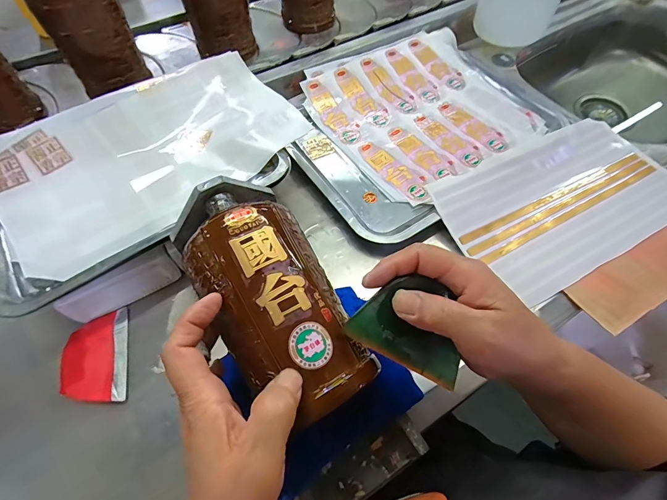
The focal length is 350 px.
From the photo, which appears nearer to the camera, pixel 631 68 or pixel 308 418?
pixel 308 418

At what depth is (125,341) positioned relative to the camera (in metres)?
0.34

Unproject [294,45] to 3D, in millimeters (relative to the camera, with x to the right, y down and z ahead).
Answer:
(-64, -331, 561)

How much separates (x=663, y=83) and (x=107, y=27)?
98.1 cm

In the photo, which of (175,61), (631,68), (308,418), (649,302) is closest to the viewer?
(308,418)

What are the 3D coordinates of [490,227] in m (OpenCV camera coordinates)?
(0.181, -0.026, 0.400)

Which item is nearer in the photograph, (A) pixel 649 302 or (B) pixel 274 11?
(A) pixel 649 302

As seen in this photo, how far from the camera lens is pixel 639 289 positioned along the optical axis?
362 mm

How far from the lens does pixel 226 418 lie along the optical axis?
0.616 ft

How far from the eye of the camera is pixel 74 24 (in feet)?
1.28

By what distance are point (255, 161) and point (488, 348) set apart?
0.30 metres

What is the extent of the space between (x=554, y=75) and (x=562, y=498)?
95.9 cm

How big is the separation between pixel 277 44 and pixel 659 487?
0.65 m

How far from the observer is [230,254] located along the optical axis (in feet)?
0.75

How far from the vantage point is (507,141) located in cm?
47.9

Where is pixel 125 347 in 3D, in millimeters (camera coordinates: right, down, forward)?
(-205, 96, 340)

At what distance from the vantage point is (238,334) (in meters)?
0.23

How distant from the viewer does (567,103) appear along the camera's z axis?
35.13 inches

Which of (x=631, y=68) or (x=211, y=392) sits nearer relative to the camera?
(x=211, y=392)

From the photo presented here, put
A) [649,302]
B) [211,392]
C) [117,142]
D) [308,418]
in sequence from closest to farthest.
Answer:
[211,392] < [308,418] < [649,302] < [117,142]

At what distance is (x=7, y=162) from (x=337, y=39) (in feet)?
1.57

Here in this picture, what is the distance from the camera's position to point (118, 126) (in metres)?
0.41
